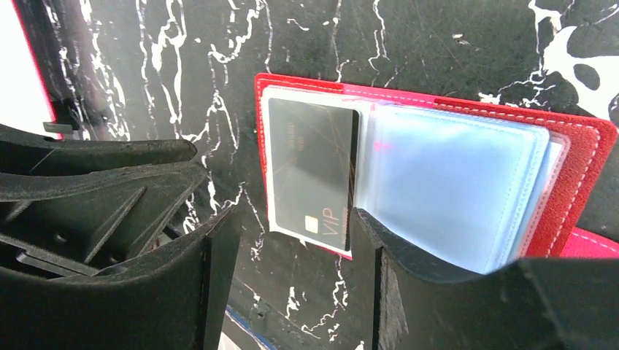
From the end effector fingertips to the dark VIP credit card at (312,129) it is 5 centimeters.
